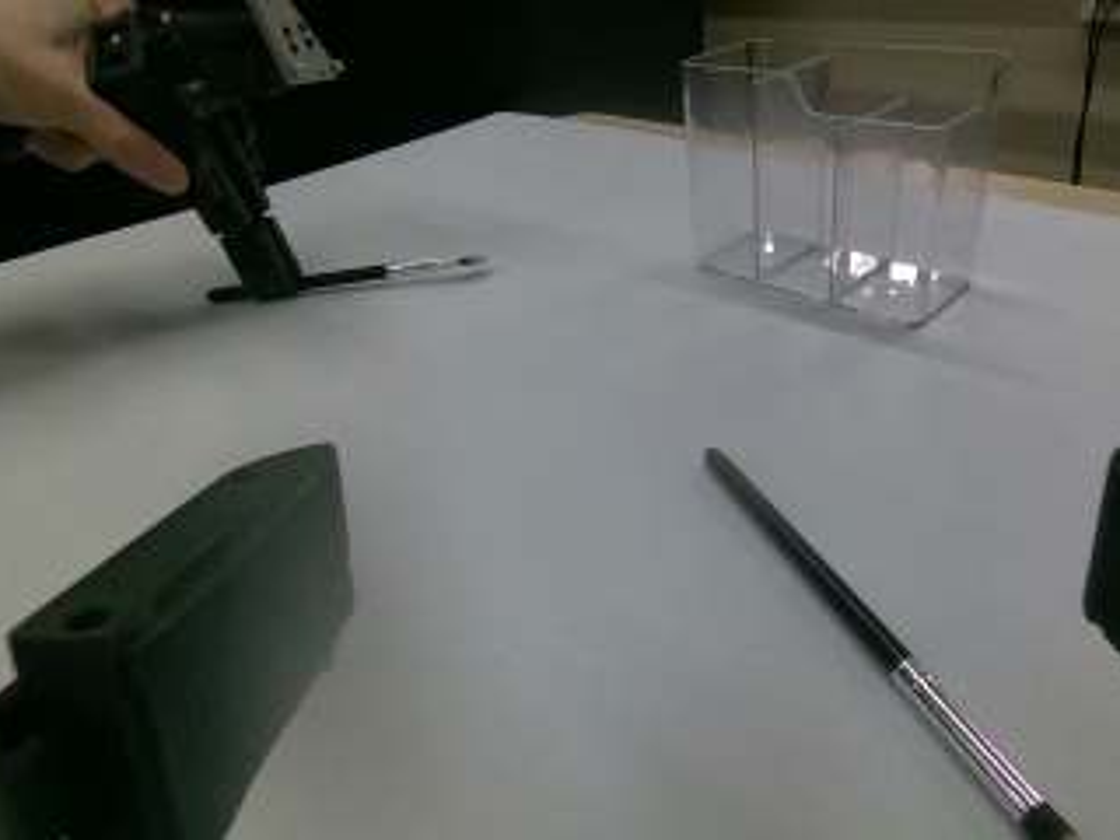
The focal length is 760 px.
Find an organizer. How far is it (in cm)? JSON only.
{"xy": [841, 131], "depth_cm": 30.1}
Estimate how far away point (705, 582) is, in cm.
22.0
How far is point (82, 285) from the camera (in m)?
0.457
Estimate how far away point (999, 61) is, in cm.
29.7
